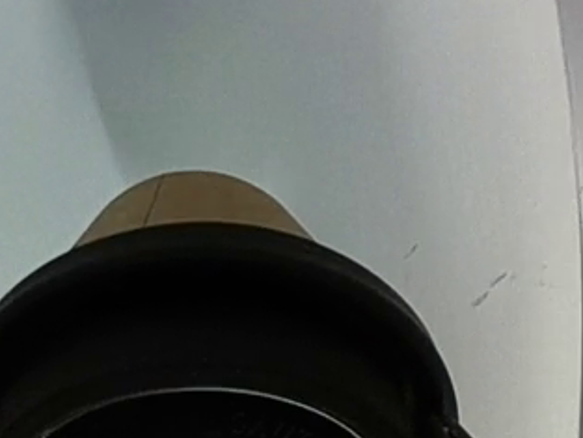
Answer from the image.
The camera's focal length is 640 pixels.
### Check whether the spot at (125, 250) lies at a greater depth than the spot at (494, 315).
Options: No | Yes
No

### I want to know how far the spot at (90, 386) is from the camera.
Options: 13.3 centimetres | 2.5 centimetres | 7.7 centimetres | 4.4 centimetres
7.7 centimetres

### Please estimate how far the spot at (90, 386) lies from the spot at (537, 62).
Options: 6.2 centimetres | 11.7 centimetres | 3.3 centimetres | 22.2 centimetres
22.2 centimetres

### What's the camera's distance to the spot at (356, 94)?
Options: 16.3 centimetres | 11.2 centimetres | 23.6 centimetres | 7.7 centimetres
23.6 centimetres

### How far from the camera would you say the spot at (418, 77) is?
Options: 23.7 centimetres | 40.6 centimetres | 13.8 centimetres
23.7 centimetres

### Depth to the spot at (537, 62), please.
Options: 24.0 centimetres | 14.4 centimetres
24.0 centimetres

